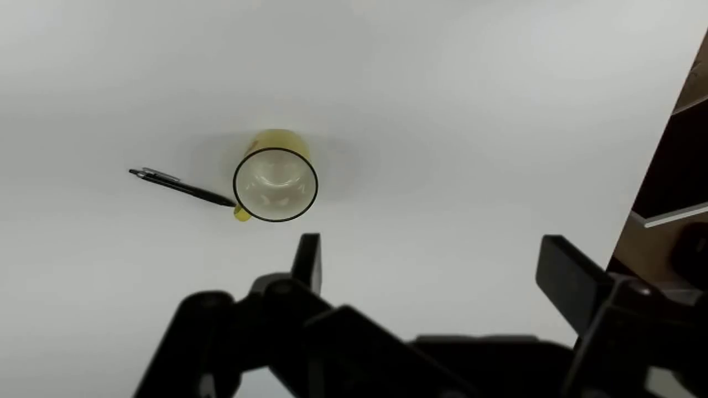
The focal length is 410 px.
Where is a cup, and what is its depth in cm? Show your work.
Position in the image: (276, 184)
Endpoints: (275, 129), (275, 221)
Apparent span = 221 - 129 = 92 px
Real span ≈ 11.6 cm
Depth = focal length × real span / apparent span = 410 × 11.6 / 92 = 51.7 cm
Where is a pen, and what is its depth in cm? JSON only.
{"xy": [148, 174], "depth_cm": 53.1}
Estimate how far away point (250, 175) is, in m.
0.498
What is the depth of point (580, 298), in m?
0.132
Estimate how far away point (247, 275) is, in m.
0.632
